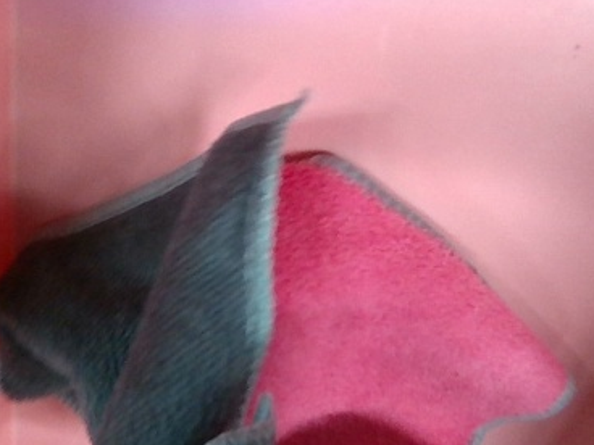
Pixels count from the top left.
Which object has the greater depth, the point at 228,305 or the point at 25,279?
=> The point at 25,279, it's more distant.
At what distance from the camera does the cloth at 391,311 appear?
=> 183 mm.
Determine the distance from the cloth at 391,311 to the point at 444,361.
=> Best guess: 25 mm.
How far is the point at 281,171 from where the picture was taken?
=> Maybe 172 mm.
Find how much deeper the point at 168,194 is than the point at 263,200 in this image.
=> The point at 168,194 sits 33 mm further back.
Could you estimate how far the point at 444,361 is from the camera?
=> Roughly 189 mm.
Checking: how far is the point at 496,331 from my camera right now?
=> 188 mm from the camera.
